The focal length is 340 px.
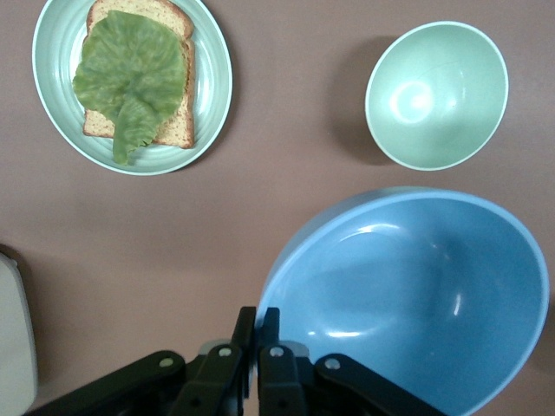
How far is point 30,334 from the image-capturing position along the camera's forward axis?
0.431 meters

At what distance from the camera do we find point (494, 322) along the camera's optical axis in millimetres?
171

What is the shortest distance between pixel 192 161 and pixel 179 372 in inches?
12.01

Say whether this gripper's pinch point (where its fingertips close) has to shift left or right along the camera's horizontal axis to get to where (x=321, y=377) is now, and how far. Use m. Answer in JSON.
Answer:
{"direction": "right", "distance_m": 0.023}

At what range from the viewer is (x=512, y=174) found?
392mm

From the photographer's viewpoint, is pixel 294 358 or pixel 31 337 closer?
pixel 294 358

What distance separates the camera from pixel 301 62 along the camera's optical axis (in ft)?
1.167

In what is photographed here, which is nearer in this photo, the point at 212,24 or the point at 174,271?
the point at 212,24

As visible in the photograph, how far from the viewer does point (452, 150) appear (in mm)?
346

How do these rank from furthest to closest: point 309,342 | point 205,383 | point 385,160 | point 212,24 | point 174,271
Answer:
point 174,271 > point 385,160 > point 212,24 > point 309,342 > point 205,383

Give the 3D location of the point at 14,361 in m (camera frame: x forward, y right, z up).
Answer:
(0.406, -0.324, -0.183)

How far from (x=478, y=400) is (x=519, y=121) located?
0.331 m

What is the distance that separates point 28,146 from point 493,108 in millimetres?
500

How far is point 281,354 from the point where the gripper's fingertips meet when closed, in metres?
0.050

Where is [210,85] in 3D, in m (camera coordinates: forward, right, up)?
(0.355, -0.074, 0.134)

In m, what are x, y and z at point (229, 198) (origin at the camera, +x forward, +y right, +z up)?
(0.398, -0.060, 0.015)

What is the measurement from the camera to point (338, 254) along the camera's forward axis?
189 millimetres

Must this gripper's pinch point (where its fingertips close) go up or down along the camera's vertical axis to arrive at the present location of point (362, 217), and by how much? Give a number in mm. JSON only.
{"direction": "up", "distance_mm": 59}

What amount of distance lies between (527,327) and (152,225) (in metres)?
0.372

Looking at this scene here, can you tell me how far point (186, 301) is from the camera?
43.8 centimetres

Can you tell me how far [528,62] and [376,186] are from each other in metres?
0.204

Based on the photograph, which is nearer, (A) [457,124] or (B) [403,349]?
(B) [403,349]

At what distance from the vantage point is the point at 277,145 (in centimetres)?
38.1

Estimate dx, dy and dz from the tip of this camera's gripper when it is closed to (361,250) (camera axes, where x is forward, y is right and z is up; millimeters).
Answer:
(24, 56, 41)

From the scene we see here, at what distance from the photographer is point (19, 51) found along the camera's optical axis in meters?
0.350

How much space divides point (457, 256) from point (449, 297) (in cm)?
2.7

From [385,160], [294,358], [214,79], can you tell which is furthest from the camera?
[385,160]
